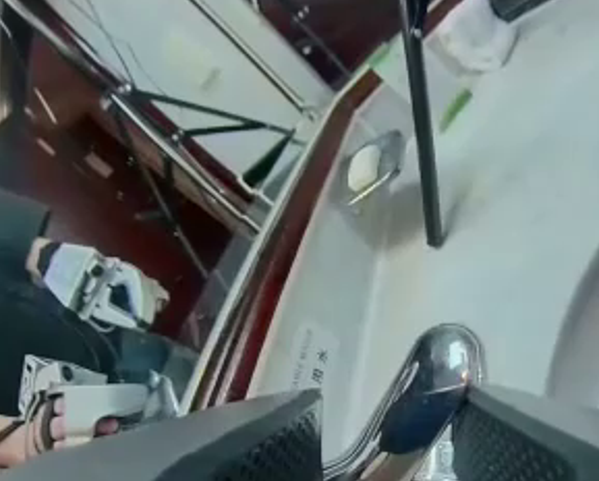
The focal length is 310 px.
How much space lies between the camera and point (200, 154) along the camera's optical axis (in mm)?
1025

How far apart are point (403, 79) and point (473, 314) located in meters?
0.355

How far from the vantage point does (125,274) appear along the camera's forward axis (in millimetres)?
458

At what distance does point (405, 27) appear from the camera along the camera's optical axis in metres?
0.210

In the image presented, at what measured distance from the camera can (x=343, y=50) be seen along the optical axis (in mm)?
661

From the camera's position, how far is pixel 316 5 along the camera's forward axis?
60.9cm

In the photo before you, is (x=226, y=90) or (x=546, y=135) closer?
(x=546, y=135)

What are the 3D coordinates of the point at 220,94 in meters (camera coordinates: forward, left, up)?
(0.819, 0.225, 0.389)

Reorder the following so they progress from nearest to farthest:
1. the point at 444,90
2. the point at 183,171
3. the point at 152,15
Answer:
the point at 444,90
the point at 183,171
the point at 152,15

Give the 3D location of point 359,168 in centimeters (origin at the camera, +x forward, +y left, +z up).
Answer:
(31.2, -6.0, 7.4)

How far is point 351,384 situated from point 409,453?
0.578 feet

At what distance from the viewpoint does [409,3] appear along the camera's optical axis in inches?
7.96

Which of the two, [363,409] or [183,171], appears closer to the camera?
[363,409]

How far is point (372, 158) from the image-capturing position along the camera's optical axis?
311mm

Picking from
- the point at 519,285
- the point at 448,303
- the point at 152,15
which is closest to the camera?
the point at 519,285

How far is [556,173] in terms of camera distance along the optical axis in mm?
213

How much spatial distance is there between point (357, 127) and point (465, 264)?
26.5 centimetres

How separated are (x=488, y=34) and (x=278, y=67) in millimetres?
491

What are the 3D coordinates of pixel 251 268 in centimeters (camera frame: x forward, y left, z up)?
(25.5, 3.8, -2.2)

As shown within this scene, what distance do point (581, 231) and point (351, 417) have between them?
241 millimetres

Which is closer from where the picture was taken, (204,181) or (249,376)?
(249,376)

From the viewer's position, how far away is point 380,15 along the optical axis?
1.936ft

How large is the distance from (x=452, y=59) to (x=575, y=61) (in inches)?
8.17
